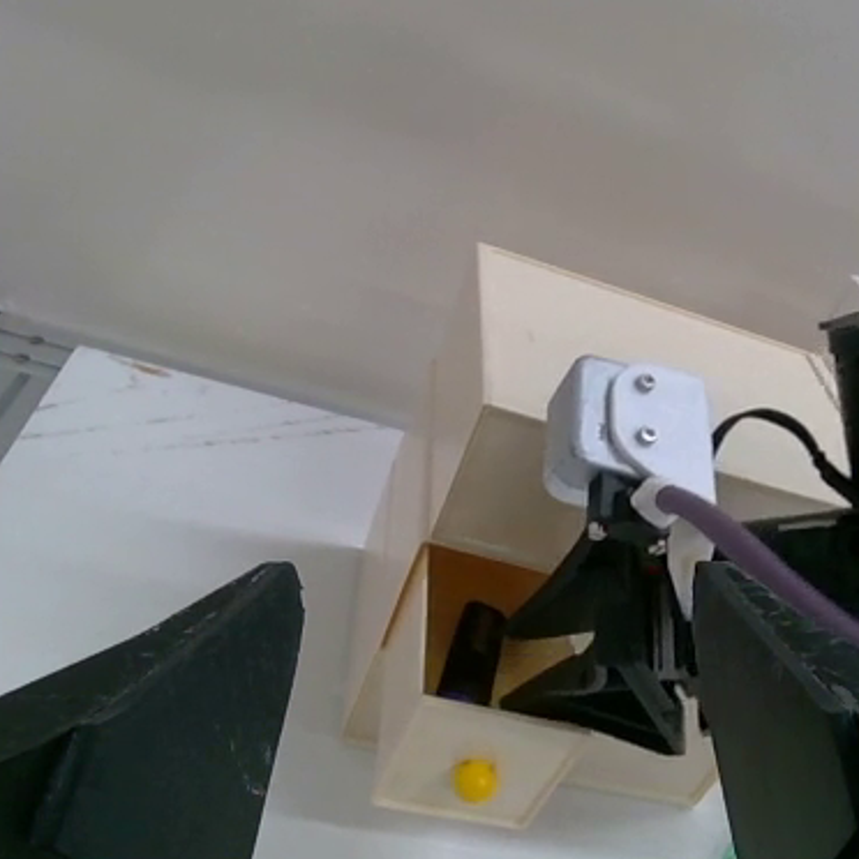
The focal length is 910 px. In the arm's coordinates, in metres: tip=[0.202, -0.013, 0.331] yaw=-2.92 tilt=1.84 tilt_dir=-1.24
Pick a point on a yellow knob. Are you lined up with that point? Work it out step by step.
Yellow knob: at (476, 779)
Spot straight below the gripper: below the picture
Offset right in the picture: about 0.064 m
Offset up in the picture: about 0.128 m
Picture right, in the arm's axes = (cos(yaw), sin(yaw)) = (cos(-2.92), sin(-2.92)) = (-0.976, -0.220)
Picture up, in the arm's axes = (-sin(yaw), cos(yaw)) = (0.220, -0.976)
Move = offset right * picture right + offset up * picture up = 0.064 * (-0.976, -0.220) + 0.128 * (0.220, -0.976) = (-0.034, -0.139) m
New position = tip + move = (0.202, -0.013) + (-0.034, -0.139) = (0.168, -0.152) m
Length of the move = sqrt((-0.034)^2 + (-0.139)^2) = 0.143 m
Lined up (within 0.02 m)? 0.143 >= 0.02, so no
